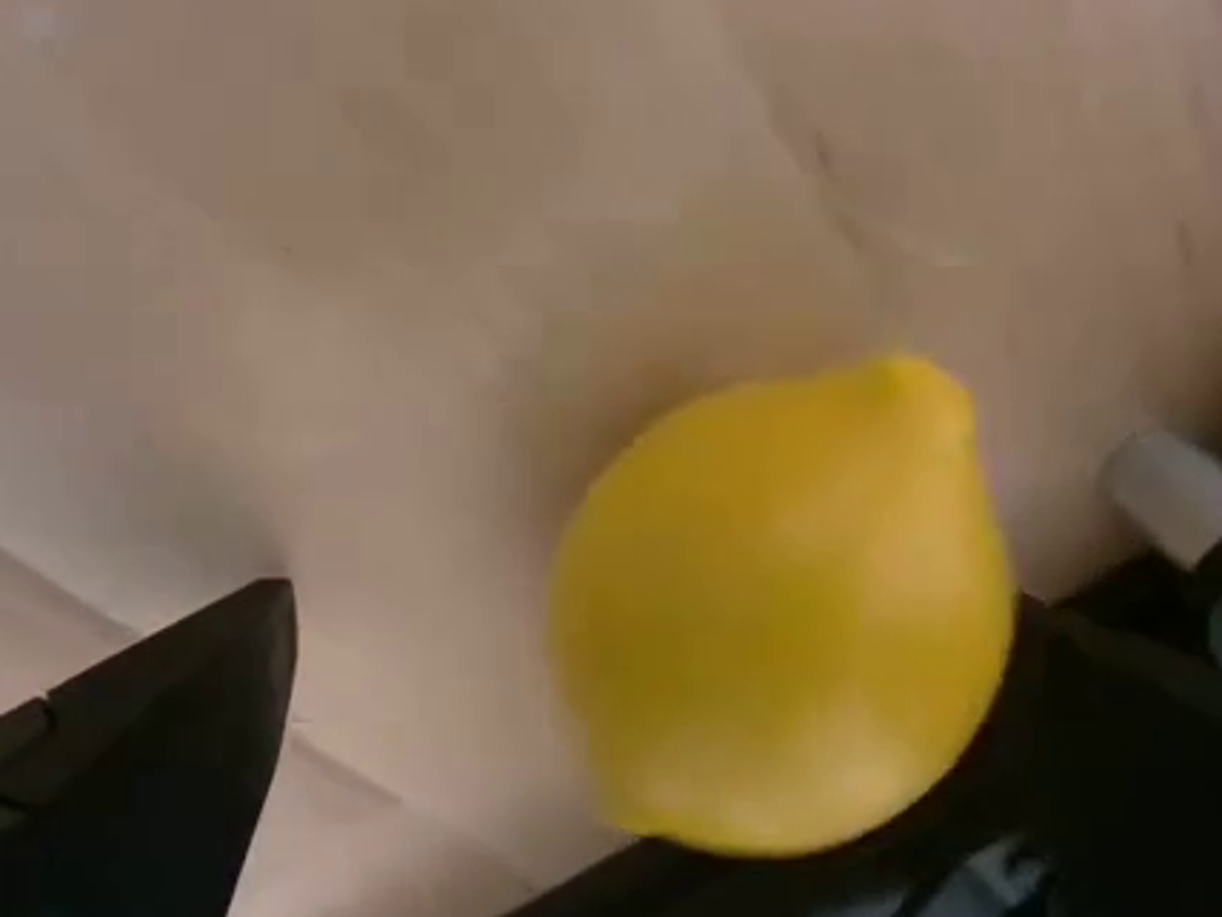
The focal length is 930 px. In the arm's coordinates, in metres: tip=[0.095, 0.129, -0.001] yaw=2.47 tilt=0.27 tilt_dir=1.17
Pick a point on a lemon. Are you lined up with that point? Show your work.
Lemon: at (780, 621)
Where the gripper would land: (624, 622)
Offset right in the image ≈ 0.011 m
Offset up in the image ≈ 0.018 m
Image right, in the arm's axes = (cos(yaw), sin(yaw)) = (cos(2.47), sin(2.47)) = (-0.783, 0.622)
Image up, in the arm's axes = (-sin(yaw), cos(yaw)) = (-0.622, -0.783)
Move = offset right * image right + offset up * image up = 0.011 * (-0.783, 0.622) + 0.018 * (-0.622, -0.783) = (-0.020, -0.007) m
New position = tip + move = (0.095, 0.129) + (-0.020, -0.007) = (0.075, 0.122) m
Distance to move = sqrt((-0.020)^2 + (-0.007)^2) = 0.021 m
Lined up (within 0.02 m)? 0.021 >= 0.02, so no
